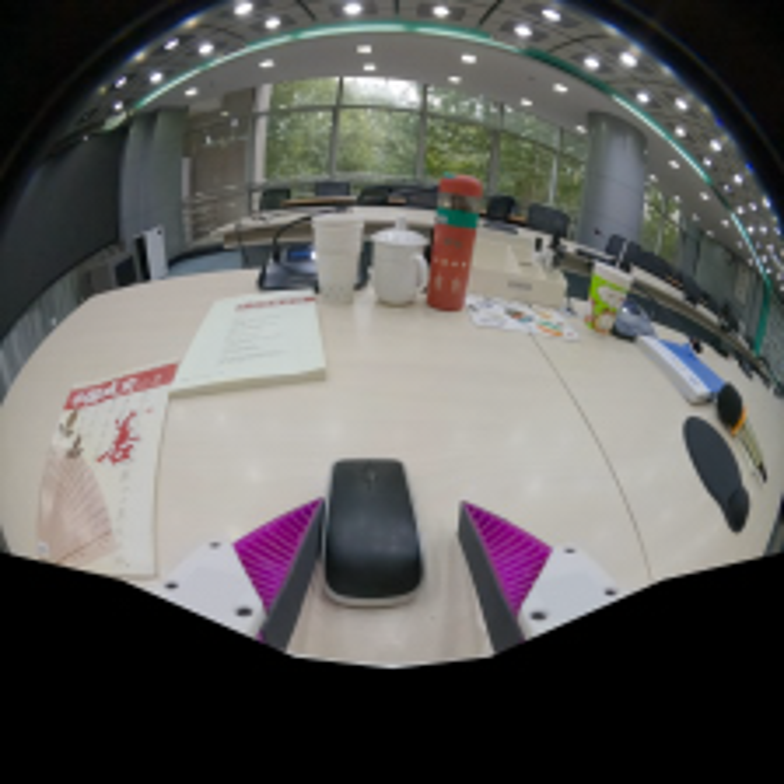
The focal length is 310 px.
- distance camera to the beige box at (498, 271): 53.5 cm
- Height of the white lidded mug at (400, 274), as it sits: 11.4 cm
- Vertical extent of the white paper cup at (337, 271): 8.2 cm
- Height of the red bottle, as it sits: 20.7 cm
